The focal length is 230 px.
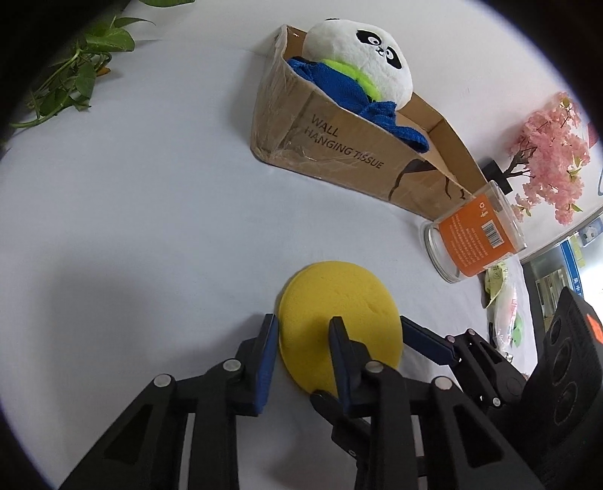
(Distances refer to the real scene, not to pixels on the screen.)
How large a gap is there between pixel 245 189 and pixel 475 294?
13.23 inches

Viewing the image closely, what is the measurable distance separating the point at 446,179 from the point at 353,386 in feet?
0.75

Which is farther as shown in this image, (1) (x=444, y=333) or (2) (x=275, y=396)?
(1) (x=444, y=333)

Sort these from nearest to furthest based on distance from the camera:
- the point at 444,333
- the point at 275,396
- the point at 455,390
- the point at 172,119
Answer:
the point at 455,390, the point at 275,396, the point at 172,119, the point at 444,333

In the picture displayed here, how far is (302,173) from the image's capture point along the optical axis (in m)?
0.20

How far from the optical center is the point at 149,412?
54 mm

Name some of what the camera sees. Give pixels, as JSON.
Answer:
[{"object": "pink blossom tree", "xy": [550, 158]}]

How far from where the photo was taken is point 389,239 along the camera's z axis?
219 mm

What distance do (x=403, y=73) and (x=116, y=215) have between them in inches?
13.89

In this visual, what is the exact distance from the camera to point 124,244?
0.365ft

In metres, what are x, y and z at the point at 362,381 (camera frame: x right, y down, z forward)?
(0.022, 0.045, 0.075)

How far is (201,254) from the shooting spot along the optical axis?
0.13m

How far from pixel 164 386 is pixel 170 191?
127 mm

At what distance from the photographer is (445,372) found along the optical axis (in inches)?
7.20

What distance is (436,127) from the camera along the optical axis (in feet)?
1.54

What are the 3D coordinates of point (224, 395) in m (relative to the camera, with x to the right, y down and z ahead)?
(-0.026, 0.045, 0.063)

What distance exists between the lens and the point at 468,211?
0.644 feet

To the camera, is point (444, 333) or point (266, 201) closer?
point (266, 201)
